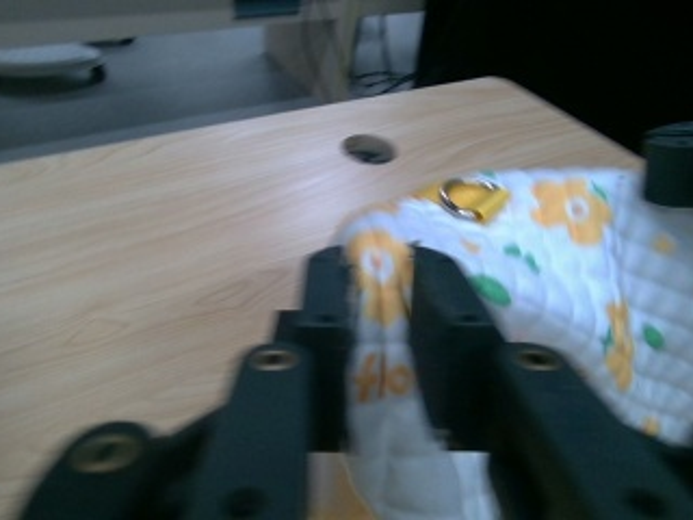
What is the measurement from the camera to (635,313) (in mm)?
161

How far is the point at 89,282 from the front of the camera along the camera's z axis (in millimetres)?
273

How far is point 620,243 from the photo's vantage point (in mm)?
167

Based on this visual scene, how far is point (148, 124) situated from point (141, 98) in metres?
0.170

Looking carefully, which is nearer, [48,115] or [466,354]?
[466,354]

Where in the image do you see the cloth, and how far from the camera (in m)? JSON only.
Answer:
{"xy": [609, 284], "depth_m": 0.154}

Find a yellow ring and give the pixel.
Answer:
(471, 196)

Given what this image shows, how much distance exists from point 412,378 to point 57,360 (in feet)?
0.711

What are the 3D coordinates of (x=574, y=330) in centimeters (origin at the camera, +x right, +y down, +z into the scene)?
(6.3, 1.9, 13.1)

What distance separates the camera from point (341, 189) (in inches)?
14.57

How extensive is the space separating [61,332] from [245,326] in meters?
0.098

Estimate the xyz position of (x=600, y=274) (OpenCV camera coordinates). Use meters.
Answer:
(0.082, 0.005, 0.155)

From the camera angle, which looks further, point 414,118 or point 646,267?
point 414,118

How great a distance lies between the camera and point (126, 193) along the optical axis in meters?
0.334

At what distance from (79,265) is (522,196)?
254 millimetres

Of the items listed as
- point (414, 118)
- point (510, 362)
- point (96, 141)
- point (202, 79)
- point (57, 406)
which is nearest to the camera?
point (510, 362)

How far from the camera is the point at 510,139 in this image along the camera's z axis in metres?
0.464

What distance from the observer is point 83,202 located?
322 mm

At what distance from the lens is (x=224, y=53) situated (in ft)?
6.068
